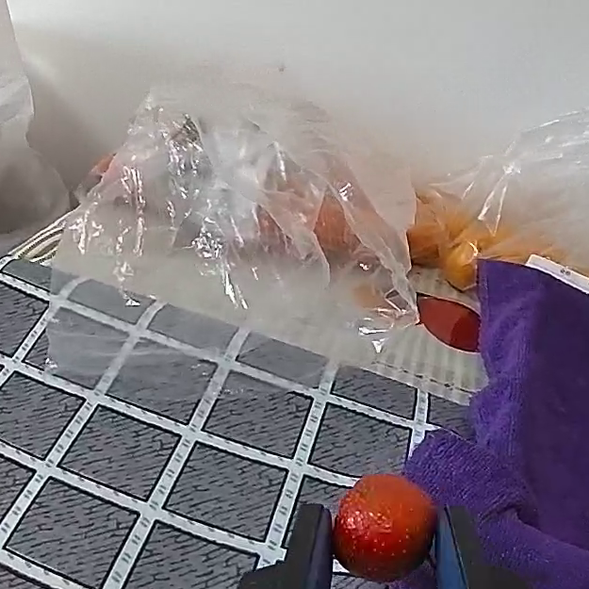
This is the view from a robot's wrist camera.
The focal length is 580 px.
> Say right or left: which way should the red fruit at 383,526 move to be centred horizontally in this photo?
Left.
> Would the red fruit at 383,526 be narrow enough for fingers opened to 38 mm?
Yep.
